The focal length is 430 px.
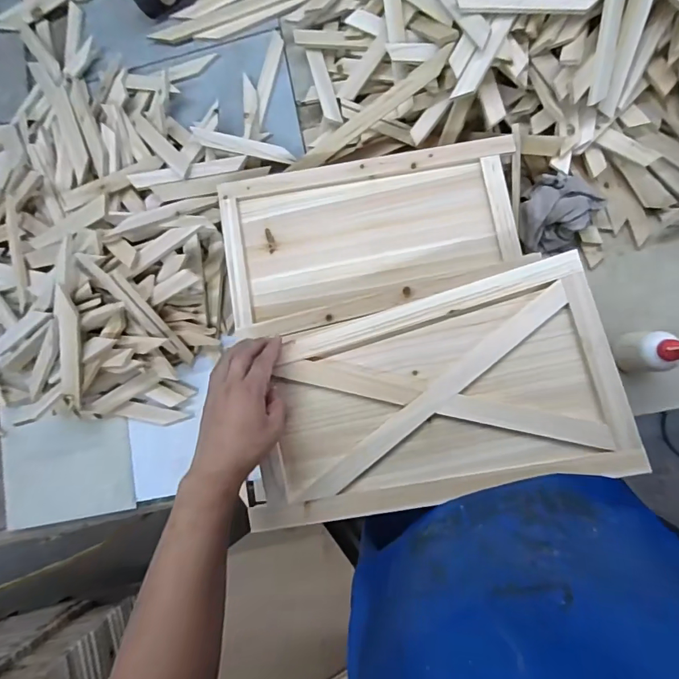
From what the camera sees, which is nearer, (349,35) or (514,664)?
(514,664)

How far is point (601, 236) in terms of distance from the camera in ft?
2.162

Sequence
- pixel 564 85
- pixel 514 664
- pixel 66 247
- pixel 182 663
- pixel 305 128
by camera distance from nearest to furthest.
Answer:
pixel 514 664, pixel 182 663, pixel 564 85, pixel 66 247, pixel 305 128

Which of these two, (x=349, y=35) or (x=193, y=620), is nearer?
(x=193, y=620)

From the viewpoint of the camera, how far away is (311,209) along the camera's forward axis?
2.156ft

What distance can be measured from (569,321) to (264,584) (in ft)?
2.899

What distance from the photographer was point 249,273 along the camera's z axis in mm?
667

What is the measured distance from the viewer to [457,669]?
0.870 feet

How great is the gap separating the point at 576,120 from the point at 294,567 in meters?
1.050

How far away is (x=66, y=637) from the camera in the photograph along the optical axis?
1.298 metres

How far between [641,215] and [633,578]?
56.3 centimetres

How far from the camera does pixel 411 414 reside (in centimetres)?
51.5

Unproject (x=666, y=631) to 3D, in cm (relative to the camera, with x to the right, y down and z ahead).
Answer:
(19.7, 17.4, 26.0)

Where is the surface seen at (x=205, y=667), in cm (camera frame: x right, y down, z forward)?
(-11.6, 28.6, 40.7)

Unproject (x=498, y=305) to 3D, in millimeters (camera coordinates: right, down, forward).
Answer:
(192, -43, 508)

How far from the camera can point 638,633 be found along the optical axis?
25.8cm

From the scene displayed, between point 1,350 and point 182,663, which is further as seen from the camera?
point 1,350

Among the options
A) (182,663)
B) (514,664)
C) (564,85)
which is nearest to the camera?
(514,664)

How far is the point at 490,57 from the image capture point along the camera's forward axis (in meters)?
0.571

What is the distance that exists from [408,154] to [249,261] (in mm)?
290

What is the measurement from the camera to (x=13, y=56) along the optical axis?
90.0 centimetres

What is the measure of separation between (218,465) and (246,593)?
0.702 m

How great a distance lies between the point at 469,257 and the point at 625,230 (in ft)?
0.905
